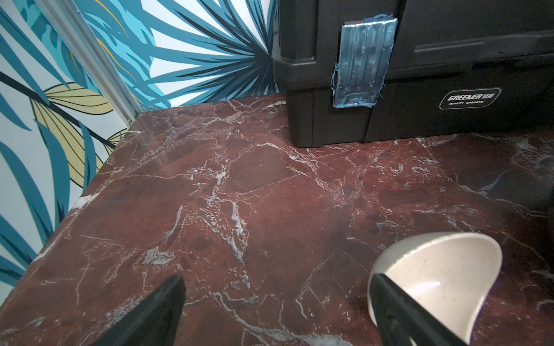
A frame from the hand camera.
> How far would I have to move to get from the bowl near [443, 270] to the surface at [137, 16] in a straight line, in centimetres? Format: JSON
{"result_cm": 50.0}
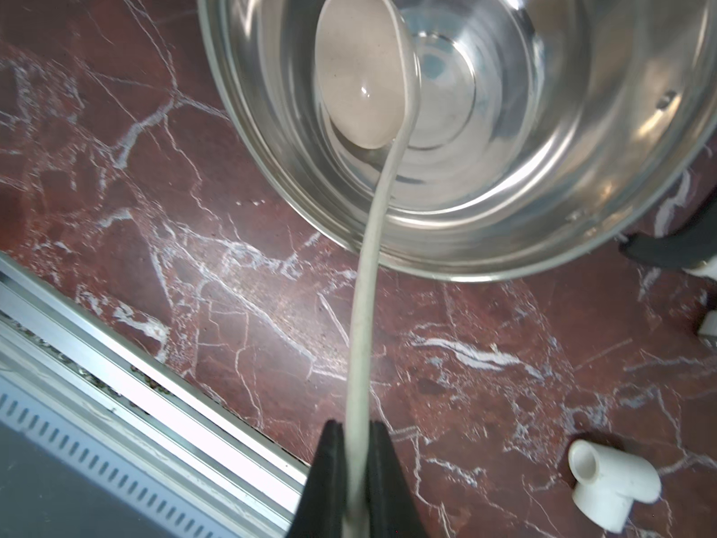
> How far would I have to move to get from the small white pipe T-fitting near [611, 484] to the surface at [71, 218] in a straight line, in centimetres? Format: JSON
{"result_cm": 52.5}
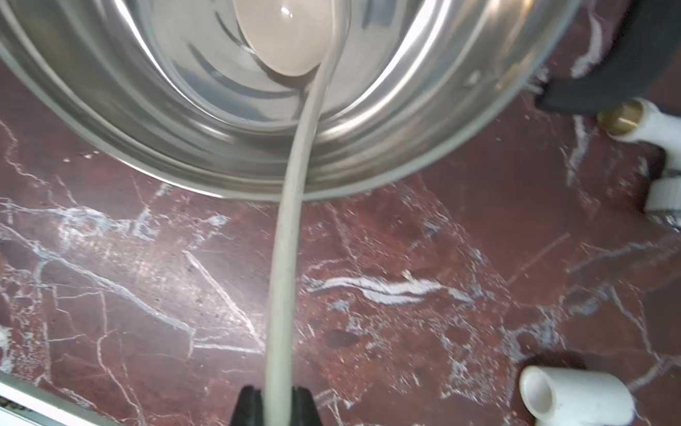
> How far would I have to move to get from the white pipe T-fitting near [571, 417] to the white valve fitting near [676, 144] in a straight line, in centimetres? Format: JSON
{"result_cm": 19.5}
